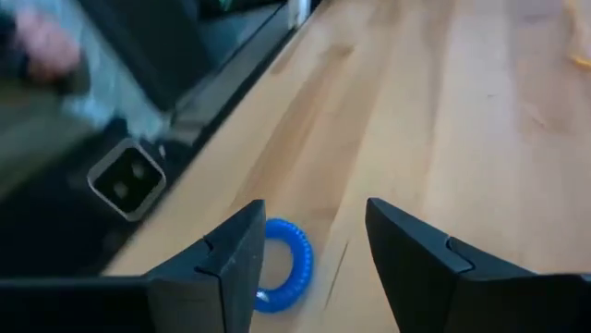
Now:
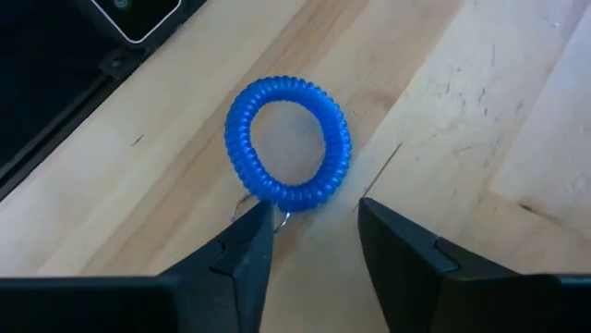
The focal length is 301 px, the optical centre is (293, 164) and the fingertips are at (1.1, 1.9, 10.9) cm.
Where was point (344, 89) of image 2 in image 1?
[298, 214]
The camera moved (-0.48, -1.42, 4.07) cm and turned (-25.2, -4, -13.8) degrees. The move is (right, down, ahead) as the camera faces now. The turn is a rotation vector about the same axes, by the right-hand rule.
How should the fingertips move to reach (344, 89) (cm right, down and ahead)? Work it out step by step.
Match in image 1: (298, 214)
Lens distortion: small
Without the rotation = (298, 214) rotated by (25.2, 4, 13.8) degrees = (324, 83)
Shift in x = 324 - 344 = -20 px
Pixels from centre = 324 - 293 = 31 px
Depth = (focal length * move right - pixels from centre * move ahead) / shift = (301 * (-0.48) - 31 * 4.07) / (-20) = (-144.48 - 126.17) / (-20) = -270.65 / (-20) = 13.5 cm
Right of the camera = (x - centre x) * depth / focal length = (344 - 293) * 13.5 / 301 = 2.3 cm
Down from the camera = (y - centre y) * depth / focal length = (89 - 164) * 13.5 / 301 = -3.4 cm
From the fingertips = (right, down, depth) - fingertips = (2.3, -3.4, 13.5) - (1.1, 1.9, 10.9) = (1.2, -5.3, 2.6) cm
If I closed now, would that point be between the fingertips? no
